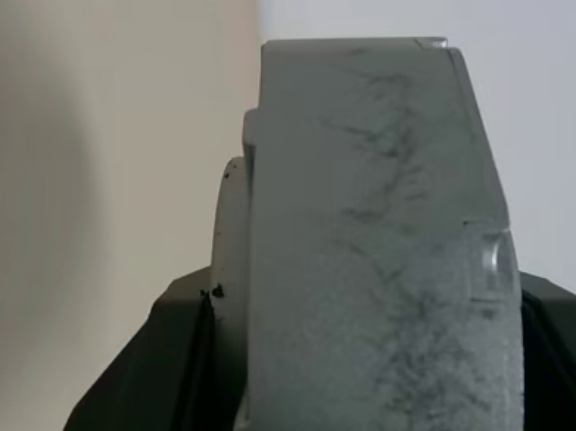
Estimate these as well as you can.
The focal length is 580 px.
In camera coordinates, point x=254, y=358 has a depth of 6 centimeters.
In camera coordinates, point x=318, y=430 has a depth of 6 centimeters.
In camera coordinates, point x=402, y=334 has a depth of 6 centimeters.
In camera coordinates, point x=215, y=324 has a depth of 7 centimeters.
